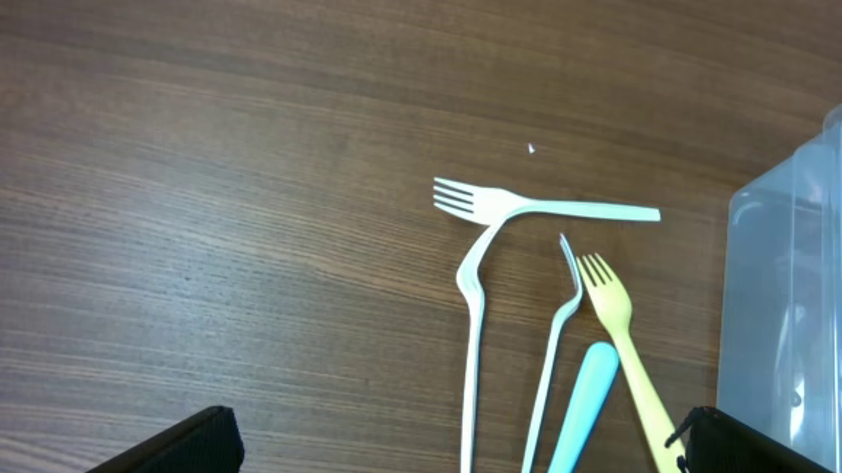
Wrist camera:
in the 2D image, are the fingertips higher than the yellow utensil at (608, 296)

No.

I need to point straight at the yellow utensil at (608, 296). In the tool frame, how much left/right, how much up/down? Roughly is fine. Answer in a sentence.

To center the yellow utensil at (608, 296) on the tool axis, the gripper moves 9 centimeters to the right and 9 centimeters down.

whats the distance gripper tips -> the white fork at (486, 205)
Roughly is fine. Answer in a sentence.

Measured at the fingertips, my distance to the white fork at (486, 205) is 24 centimeters.

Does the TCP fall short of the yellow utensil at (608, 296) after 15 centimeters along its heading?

Yes

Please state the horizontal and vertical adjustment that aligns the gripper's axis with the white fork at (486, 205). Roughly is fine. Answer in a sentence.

The sideways and vertical offset from the gripper's axis to the white fork at (486, 205) is 1 centimeter to the right and 4 centimeters down.

